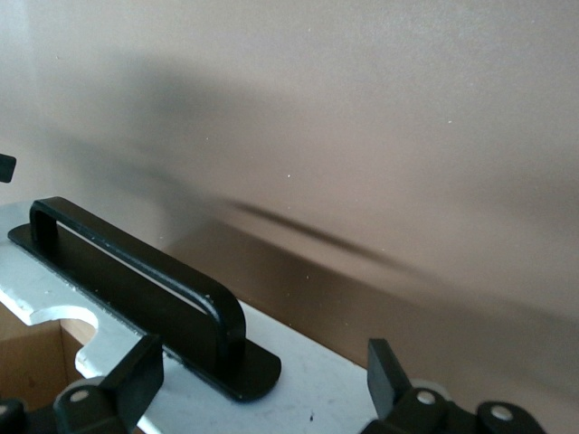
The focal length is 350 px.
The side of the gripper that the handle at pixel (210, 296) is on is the left.
